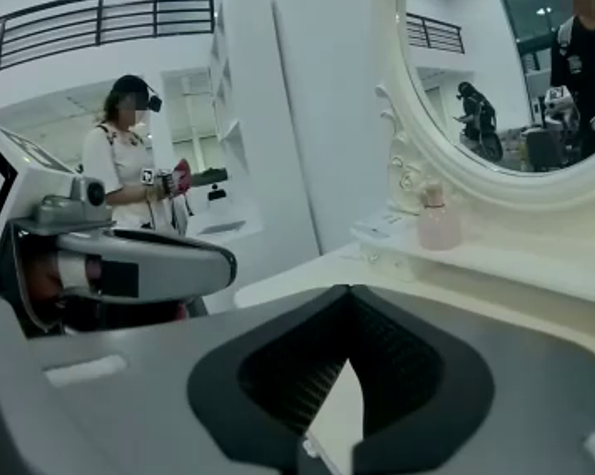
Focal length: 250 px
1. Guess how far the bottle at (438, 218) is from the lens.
37.4 centimetres from the camera.
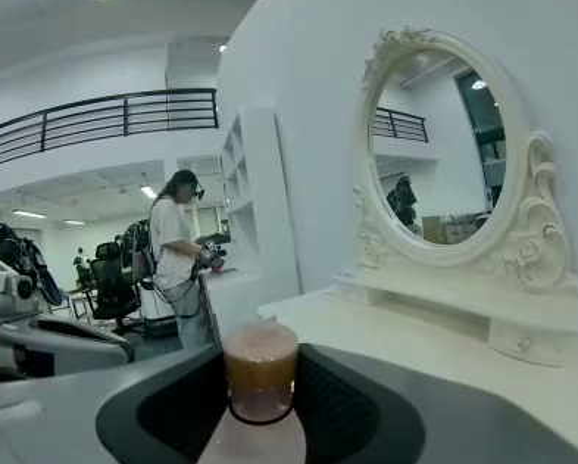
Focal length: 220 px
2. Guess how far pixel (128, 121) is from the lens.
288.9 centimetres from the camera.
